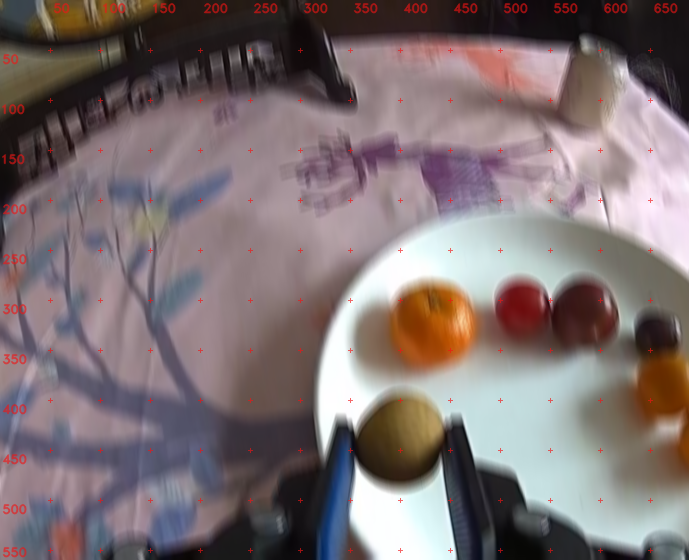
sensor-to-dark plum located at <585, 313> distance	21.7 cm.
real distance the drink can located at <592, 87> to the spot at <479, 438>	36.4 cm.
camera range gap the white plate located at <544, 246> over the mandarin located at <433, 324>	5.7 cm.
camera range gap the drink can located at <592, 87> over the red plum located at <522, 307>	14.4 cm.
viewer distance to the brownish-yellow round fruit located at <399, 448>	10.9 cm.
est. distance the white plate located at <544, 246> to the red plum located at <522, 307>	6.5 cm.
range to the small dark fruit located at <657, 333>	21.4 cm.
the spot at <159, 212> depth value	33.4 cm.
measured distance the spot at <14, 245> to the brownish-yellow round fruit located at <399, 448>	40.0 cm.
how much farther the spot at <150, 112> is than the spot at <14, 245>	11.8 cm.
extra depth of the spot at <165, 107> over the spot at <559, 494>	27.7 cm.
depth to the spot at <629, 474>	18.6 cm.
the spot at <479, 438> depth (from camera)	20.8 cm.
